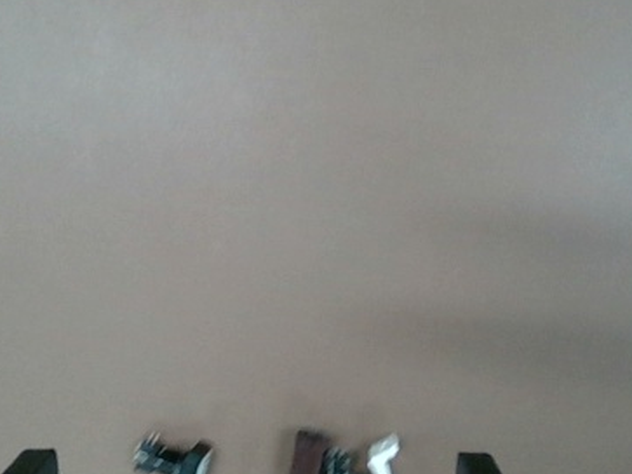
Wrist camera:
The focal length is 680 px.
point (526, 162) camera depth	57.2cm.
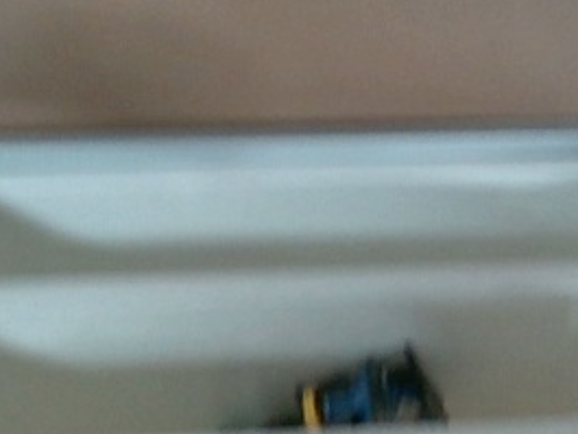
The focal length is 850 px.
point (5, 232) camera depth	31.6cm.
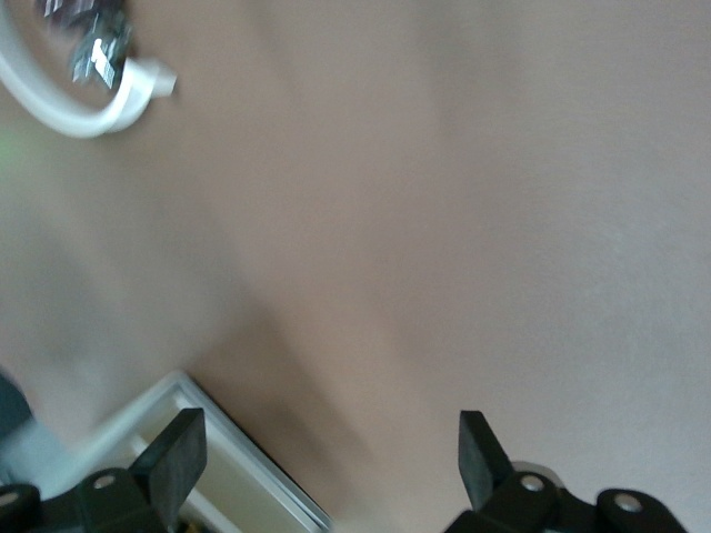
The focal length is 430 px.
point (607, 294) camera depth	27.7cm.
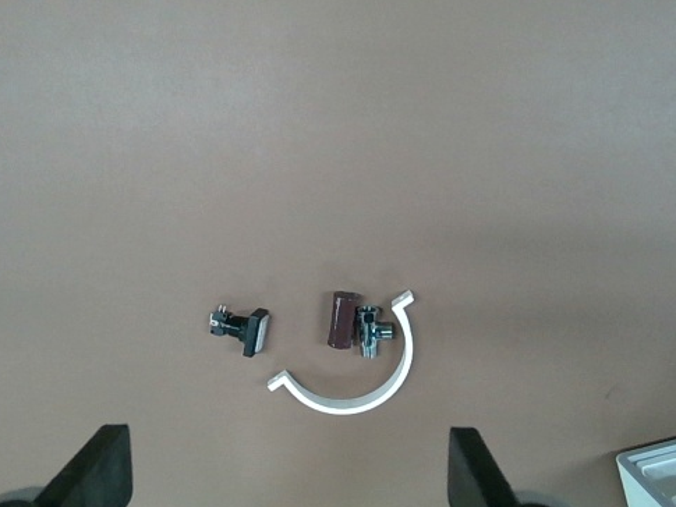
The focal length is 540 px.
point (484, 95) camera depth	58.1cm.
